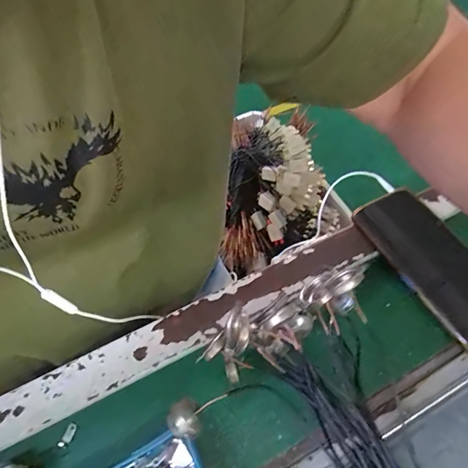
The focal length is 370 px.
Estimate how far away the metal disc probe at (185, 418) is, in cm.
24.8
